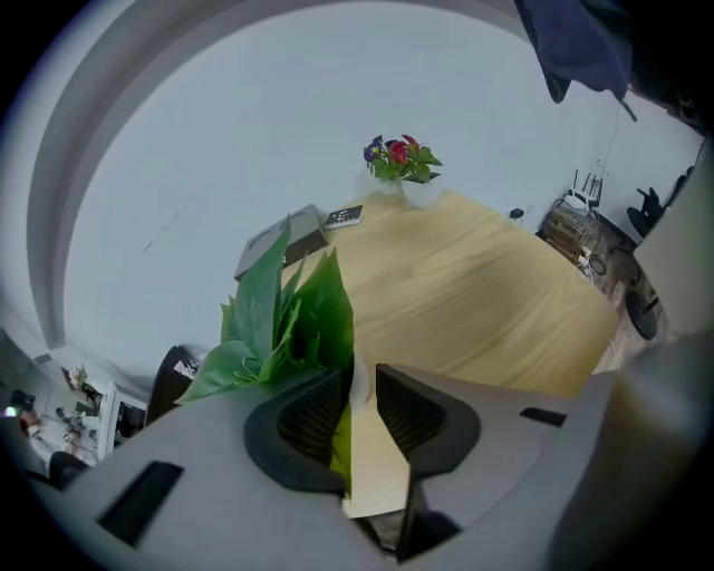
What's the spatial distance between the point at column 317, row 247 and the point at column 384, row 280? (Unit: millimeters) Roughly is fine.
185
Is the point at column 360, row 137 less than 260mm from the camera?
no
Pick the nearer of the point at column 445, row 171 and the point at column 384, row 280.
point at column 384, row 280
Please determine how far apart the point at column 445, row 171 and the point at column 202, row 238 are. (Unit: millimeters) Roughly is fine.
826
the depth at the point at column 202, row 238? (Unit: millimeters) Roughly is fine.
400
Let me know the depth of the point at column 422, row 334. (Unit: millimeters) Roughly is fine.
200
